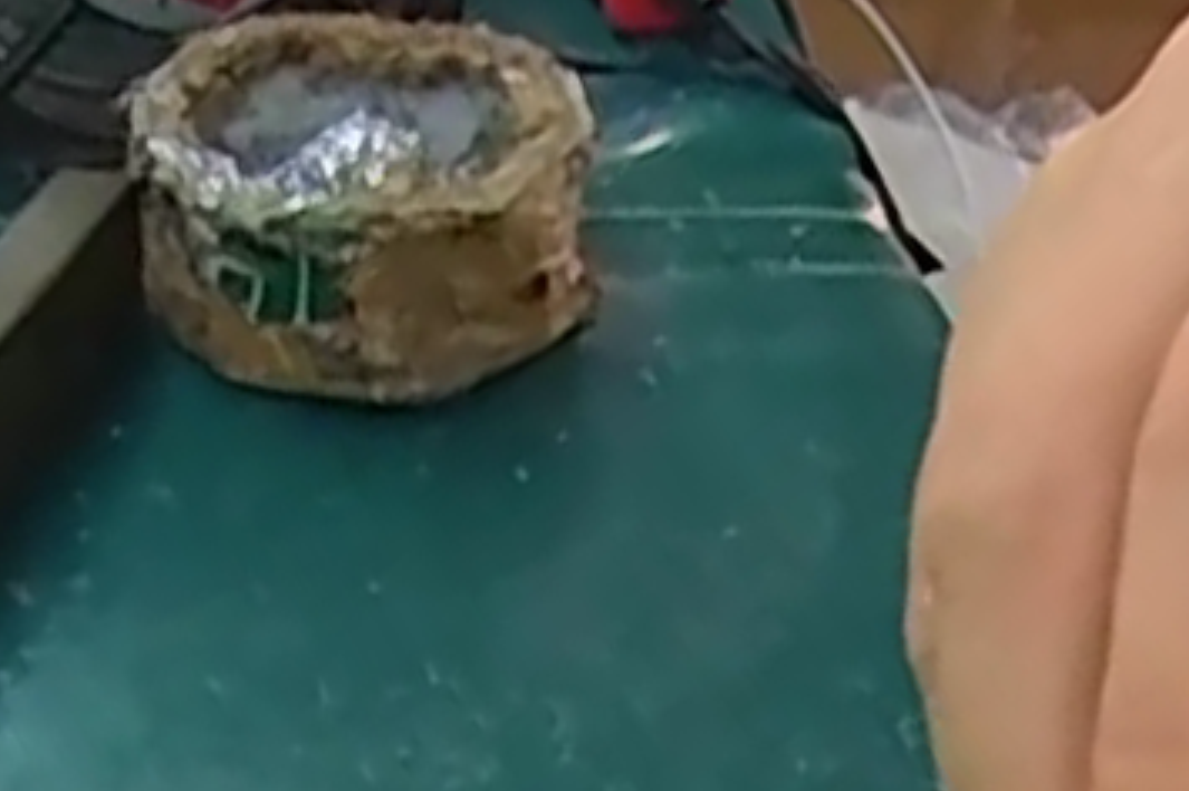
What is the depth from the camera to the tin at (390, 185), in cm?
40.5
